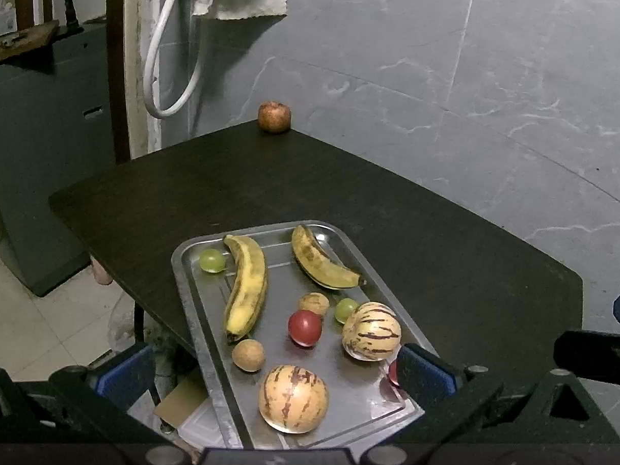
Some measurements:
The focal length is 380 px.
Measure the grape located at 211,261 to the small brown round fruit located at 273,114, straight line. Around 40.3 centimeters.
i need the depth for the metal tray Maybe 29.8 centimeters.
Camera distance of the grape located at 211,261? 39.2 centimeters, roughly.
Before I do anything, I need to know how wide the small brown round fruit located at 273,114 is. About 6.3 centimeters across.
